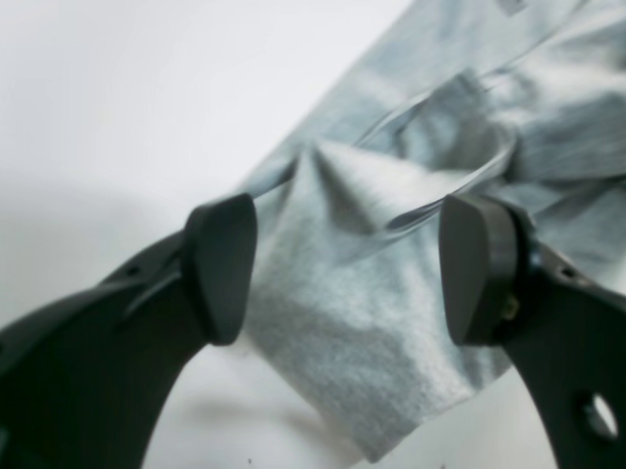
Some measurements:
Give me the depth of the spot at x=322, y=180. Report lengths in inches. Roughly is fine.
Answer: Approx. 9in.
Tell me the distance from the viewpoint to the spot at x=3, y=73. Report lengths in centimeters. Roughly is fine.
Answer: Approx. 24cm.
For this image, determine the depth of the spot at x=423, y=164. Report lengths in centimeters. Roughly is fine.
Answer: Approx. 22cm.
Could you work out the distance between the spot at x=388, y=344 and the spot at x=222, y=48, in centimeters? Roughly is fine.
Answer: Approx. 21cm.
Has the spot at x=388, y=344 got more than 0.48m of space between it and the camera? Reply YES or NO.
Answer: NO.
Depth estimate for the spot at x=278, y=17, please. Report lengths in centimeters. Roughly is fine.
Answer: Approx. 23cm.
